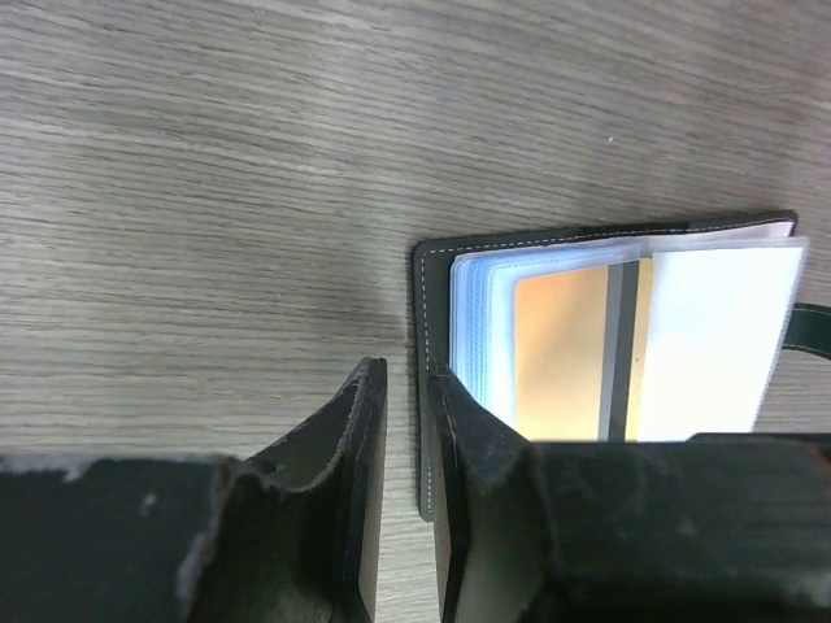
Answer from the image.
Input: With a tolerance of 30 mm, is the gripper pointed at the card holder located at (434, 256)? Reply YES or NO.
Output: YES
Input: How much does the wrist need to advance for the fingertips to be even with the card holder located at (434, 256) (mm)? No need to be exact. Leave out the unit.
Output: 32
